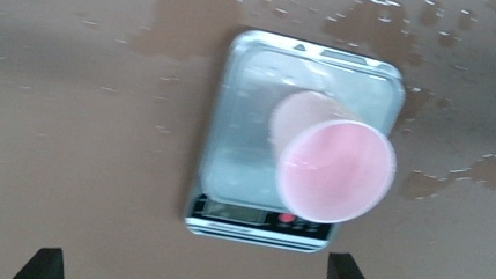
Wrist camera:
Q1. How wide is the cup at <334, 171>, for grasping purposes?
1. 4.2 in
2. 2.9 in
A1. 2

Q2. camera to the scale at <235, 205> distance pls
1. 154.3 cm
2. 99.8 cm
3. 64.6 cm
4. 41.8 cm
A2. 4

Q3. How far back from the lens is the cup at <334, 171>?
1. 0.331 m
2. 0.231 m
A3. 1

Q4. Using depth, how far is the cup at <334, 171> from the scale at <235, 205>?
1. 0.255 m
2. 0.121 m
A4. 2

